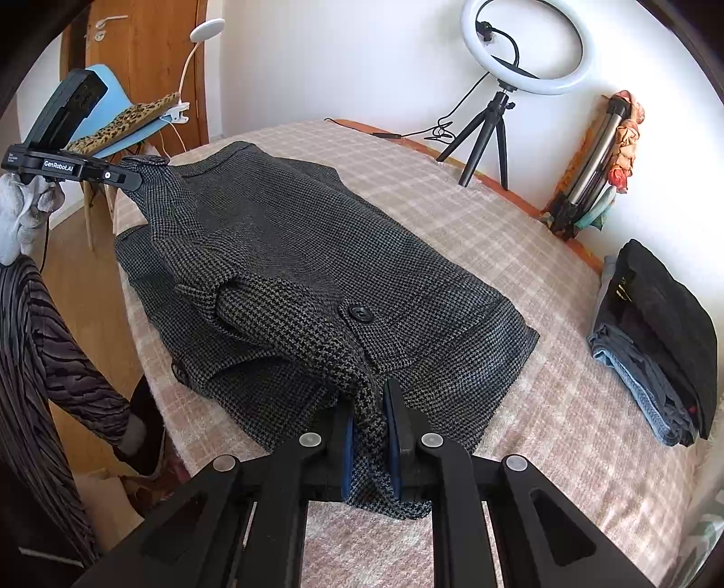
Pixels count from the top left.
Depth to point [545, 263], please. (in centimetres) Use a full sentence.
Seen from the camera, point [545, 263] lies at a depth of 32.9 cm.
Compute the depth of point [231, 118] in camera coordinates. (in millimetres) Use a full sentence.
Point [231, 118] lies at roughly 1163 mm from the camera.
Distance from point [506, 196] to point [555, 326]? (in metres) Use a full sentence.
Taking depth into account, point [555, 326] and point [506, 196] are 0.316 m apart.
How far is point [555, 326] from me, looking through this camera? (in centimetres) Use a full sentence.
Measured from the camera, point [555, 326] is 25.7 cm away.
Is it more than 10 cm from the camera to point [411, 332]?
Yes.
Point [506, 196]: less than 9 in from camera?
No.
